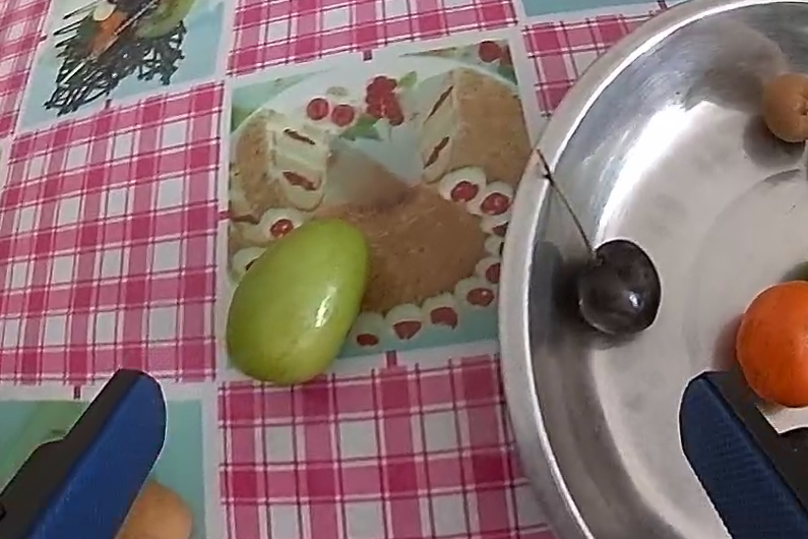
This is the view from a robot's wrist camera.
How long do you think the green fruit seen at (294,309) is in inches? Just the number.
Answer:
2.1
In this image, is the green fruit seen at (294,309) narrower than 2.5 inches? (Y/N)
Answer:
Y.
Is it the silver metal tray or the green fruit seen at (294,309) that's closer to the camera?
Answer:
green fruit
So how far away from us is the small round tan fruit seen at (796,103) in this picture in inches? Just the number.
Answer:
7.3
